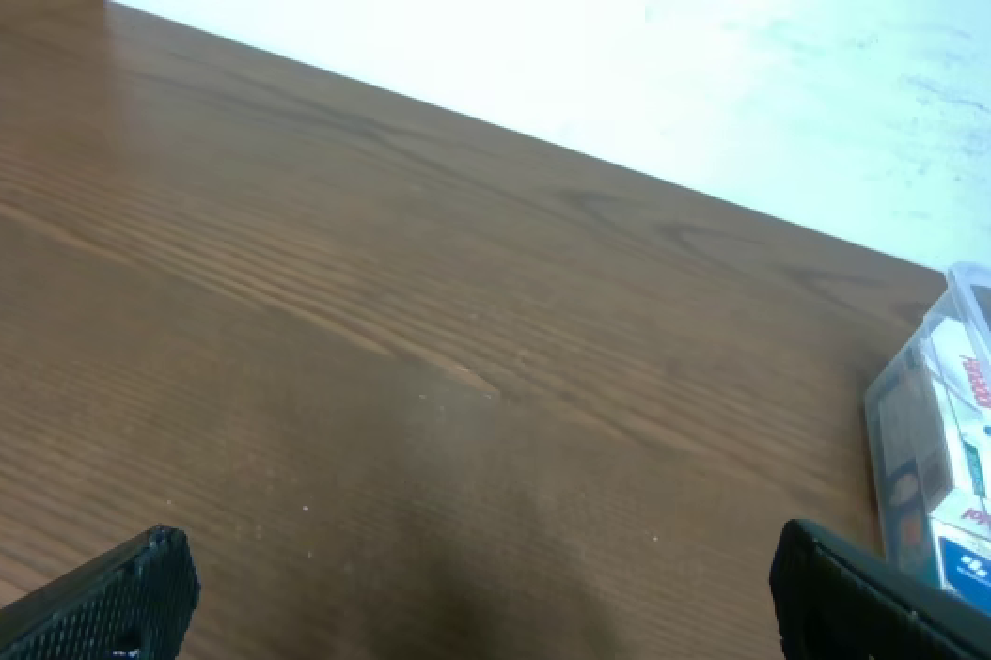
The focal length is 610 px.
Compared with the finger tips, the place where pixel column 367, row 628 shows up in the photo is lower.
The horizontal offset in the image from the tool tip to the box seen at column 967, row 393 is 26.2 cm to the right.
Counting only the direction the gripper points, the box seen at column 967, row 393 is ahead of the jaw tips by 20.3 cm.
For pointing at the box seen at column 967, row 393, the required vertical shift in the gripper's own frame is down.
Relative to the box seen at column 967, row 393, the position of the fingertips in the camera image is lower.
